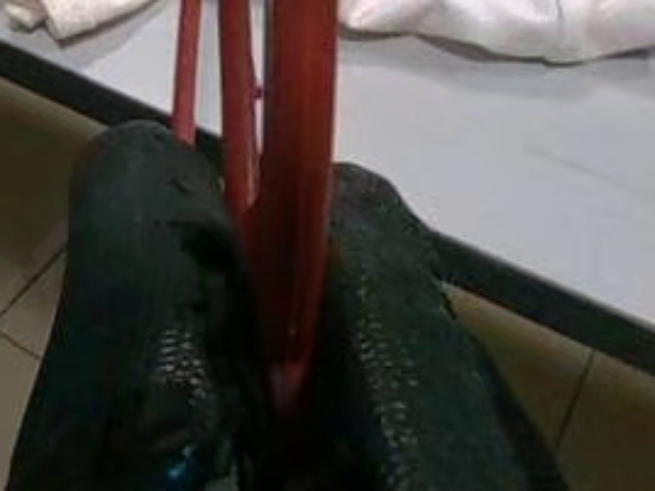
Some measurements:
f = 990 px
I need to know if the spot at pixel 289,406 is closer than 1 inch to the camera.
no
depth of the spot at pixel 106,111
Answer in inches.
~11 inches
Which is further into the scene, the spot at pixel 482,206 or the spot at pixel 443,299?
the spot at pixel 482,206
Say how much deeper the spot at pixel 470,150 sits than the spot at pixel 487,372. Answer in inches.
~8 inches
